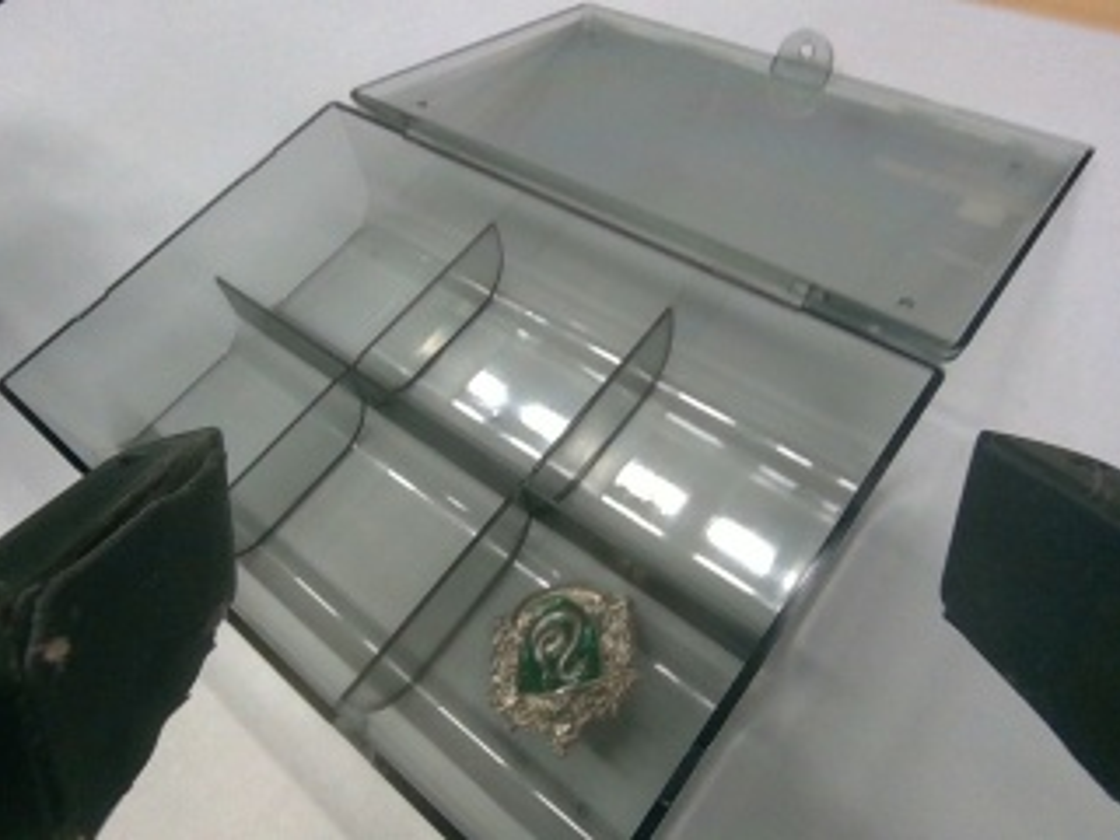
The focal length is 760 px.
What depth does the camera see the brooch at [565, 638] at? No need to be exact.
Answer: The brooch at [565, 638] appears at a camera distance of 17 cm.
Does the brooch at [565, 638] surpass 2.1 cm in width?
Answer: Yes
